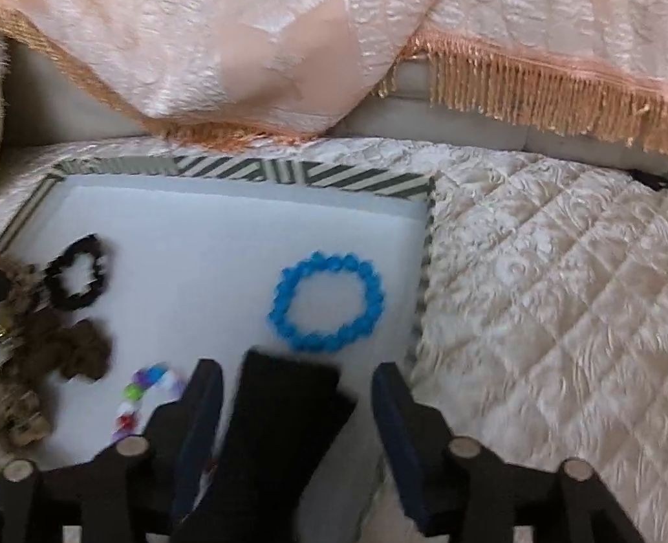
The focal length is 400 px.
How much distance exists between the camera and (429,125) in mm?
281

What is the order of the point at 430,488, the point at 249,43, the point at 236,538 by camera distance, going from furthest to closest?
the point at 249,43 → the point at 236,538 → the point at 430,488

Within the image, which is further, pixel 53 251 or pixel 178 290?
pixel 53 251

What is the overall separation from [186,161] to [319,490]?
22.6cm

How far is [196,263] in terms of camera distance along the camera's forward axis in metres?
0.24

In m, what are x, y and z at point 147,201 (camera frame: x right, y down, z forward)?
(-0.146, -0.055, 0.284)

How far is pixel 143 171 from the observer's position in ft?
0.91

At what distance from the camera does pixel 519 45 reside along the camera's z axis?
198 mm

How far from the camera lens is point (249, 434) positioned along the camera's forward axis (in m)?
0.15

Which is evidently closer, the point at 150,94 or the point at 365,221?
the point at 365,221

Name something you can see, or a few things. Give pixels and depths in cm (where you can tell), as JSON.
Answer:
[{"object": "striped tray", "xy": [240, 168], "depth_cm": 25.1}, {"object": "blue bead bracelet", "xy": [328, 303]}, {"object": "black pouch", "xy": [269, 468], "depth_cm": 14.0}, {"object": "multicoloured bead bracelet", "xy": [147, 393]}]

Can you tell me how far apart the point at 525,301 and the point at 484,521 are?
0.17 meters

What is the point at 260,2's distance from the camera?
0.22 m

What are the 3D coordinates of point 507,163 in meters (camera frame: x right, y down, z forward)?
(0.130, -0.079, 0.266)

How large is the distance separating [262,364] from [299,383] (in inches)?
0.77

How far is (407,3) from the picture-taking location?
0.631 feet

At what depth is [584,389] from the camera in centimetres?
16.8

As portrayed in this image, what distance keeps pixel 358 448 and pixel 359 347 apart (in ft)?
0.17
